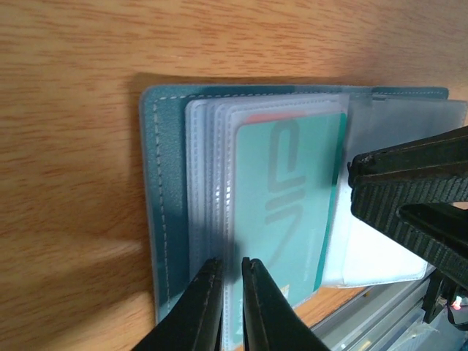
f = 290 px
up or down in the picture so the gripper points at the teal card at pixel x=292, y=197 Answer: Up.
